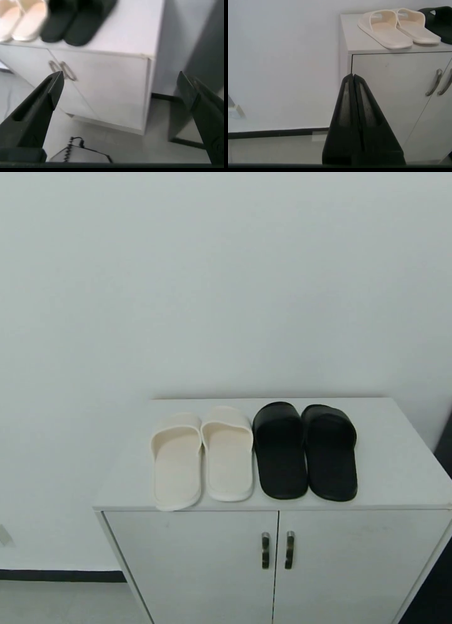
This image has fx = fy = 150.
Depth comparison between pixel (402, 48) and the white cabinet seen at (392, 88): which is farther?
The white cabinet seen at (392, 88).
Who is nearer to the camera, pixel (391, 43) or pixel (401, 86)?
Pixel (391, 43).
How far does the camera sit from the cream slippers seen at (397, 27)?
About 12.4 in.
Depth estimate for pixel (246, 75), please.
About 22.0 in.
Camera distance of pixel (419, 60)?
About 11.5 in.
Estimate depth: pixel (406, 94).
About 13.9 in.
